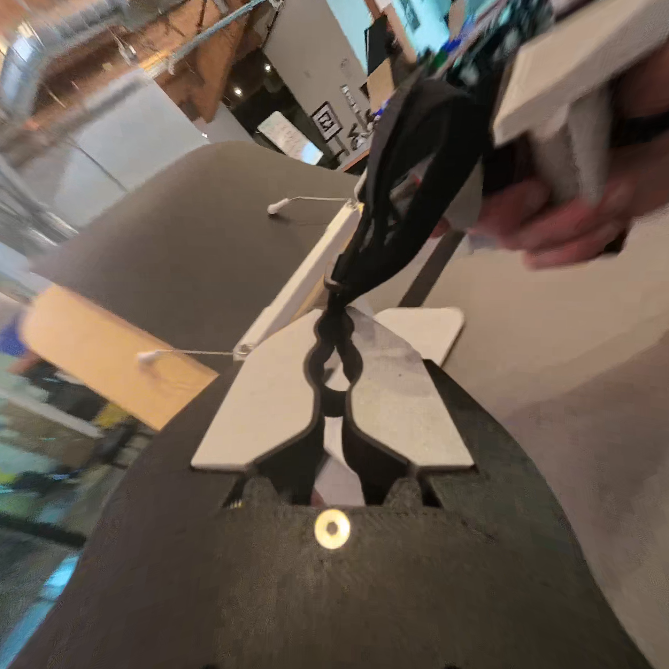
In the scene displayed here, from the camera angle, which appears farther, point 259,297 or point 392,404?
point 259,297

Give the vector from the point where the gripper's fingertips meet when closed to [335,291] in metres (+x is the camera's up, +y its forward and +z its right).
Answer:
(0.007, -0.033, 0.000)

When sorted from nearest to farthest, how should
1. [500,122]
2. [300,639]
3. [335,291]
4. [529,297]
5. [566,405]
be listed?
1. [300,639]
2. [500,122]
3. [335,291]
4. [566,405]
5. [529,297]

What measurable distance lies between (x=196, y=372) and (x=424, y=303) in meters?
0.309

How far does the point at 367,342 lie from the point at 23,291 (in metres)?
4.383

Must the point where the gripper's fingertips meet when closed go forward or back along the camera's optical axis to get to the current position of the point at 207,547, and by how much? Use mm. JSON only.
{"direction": "back", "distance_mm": 96}

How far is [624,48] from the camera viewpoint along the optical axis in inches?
2.88

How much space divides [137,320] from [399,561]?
280 mm

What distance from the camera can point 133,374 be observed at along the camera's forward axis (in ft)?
0.748

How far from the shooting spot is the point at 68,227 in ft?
10.490

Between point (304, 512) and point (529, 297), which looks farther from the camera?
point (529, 297)

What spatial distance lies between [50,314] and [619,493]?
451 mm

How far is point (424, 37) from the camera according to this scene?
4.991 meters

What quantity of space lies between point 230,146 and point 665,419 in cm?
51.9

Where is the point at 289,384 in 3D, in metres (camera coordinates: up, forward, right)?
(-0.015, 0.084, -0.013)

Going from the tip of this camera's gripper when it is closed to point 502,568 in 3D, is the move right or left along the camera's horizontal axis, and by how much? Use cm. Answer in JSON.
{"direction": "right", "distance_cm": 2.6}

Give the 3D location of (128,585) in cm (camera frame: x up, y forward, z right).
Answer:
(-3.8, 4.3, -3.1)

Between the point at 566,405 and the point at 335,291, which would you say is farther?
the point at 566,405

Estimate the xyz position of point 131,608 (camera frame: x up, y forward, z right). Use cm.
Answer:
(-4.0, 4.1, -2.9)

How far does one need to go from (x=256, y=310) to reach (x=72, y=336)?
0.532 ft

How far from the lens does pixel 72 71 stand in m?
2.886

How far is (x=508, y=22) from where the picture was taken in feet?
10.448

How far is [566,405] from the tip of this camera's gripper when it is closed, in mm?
196

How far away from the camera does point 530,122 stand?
0.240 ft

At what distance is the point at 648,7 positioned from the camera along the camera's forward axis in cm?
7.2

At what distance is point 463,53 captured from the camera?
254.6 centimetres

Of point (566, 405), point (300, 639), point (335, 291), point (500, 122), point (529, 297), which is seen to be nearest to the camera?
point (300, 639)
